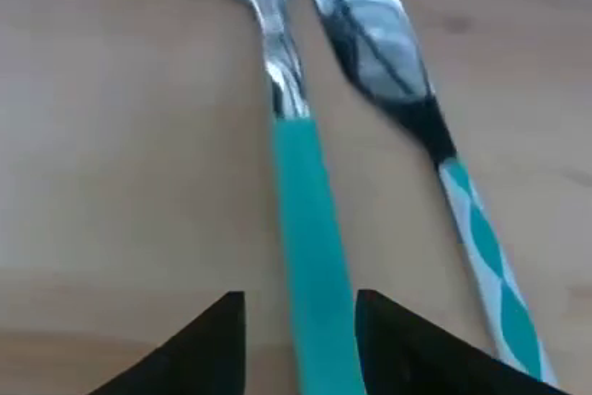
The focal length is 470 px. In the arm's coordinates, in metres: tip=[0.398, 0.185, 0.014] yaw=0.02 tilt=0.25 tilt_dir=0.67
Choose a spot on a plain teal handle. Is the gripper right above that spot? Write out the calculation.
Plain teal handle: at (307, 313)
Spot straight below the gripper: (292, 293)
Error right in the image ~ 0.004 m
Error up in the image ~ -0.006 m
Image right, in the arm's axes = (cos(yaw), sin(yaw)) = (cos(0.02), sin(0.02)) = (1.000, 0.020)
Image up, in the arm's axes = (-sin(yaw), cos(yaw)) = (-0.020, 1.000)
Move = error right * image right + error up * image up = 0.004 * (1.000, 0.020) + (-0.006) * (-0.020, 1.000) = (0.004, -0.006) m
New position = tip + move = (0.398, 0.185) + (0.004, -0.006) = (0.402, 0.179) m
Distance to move = sqrt(0.004**2 + (-0.006)**2) = 0.007 m
Lined up (within 0.02 m)? 0.007 < 0.02, so yes
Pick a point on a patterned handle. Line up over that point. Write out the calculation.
Patterned handle: at (491, 278)
Spot straight below the gripper: (292, 293)
Error right in the image ~ 0.063 m
Error up in the image ~ -0.002 m
Image right, in the arm's axes = (cos(yaw), sin(yaw)) = (cos(0.02), sin(0.02)) = (1.000, 0.020)
Image up, in the arm's axes = (-sin(yaw), cos(yaw)) = (-0.020, 1.000)
Move = error right * image right + error up * image up = 0.063 * (1.000, 0.020) + (-0.002) * (-0.020, 1.000) = (0.063, -0.001) m
New position = tip + move = (0.398, 0.185) + (0.063, -0.001) = (0.461, 0.184) m
Distance to move = sqrt(0.063**2 + (-0.001)**2) = 0.063 m
Lined up to begin with (within 0.02 m)? 0.063 >= 0.02, so no
